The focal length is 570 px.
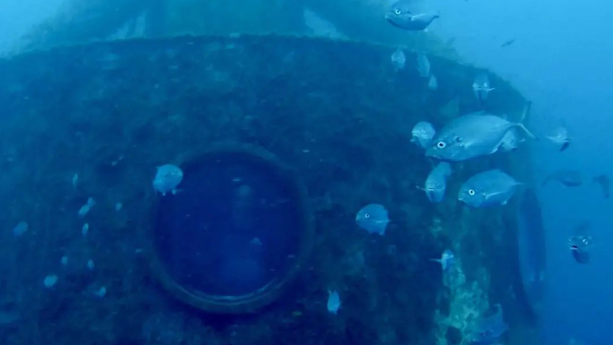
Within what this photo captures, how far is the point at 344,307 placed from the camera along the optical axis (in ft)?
17.8

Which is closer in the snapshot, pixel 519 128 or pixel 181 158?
pixel 181 158

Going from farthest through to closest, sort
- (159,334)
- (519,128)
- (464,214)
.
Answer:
1. (519,128)
2. (464,214)
3. (159,334)

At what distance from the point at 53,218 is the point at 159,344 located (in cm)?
176

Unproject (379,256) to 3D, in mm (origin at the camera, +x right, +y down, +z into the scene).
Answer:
(712, 827, 5637)

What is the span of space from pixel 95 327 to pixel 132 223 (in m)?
1.06

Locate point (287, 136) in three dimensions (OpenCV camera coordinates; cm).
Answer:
(-20, -36, 581)

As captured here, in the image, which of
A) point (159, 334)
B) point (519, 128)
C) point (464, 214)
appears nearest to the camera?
point (159, 334)

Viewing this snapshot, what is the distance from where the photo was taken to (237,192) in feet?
20.7

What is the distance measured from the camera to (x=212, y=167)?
19.3 ft

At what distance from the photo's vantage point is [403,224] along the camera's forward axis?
5826mm

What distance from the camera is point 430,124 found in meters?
5.64

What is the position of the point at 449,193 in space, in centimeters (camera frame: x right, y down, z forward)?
(153, 23, 625)

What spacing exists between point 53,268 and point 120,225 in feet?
2.72

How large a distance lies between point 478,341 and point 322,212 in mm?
2000

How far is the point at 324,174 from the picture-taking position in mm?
5745

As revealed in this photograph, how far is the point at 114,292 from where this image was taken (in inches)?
211

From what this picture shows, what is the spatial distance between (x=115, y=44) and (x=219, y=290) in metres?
3.00

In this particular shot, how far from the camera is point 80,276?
215 inches

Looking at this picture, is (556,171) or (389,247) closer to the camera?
(389,247)

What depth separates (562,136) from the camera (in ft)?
19.4

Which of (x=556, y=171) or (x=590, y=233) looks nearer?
(x=590, y=233)

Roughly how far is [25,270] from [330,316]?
3164 millimetres
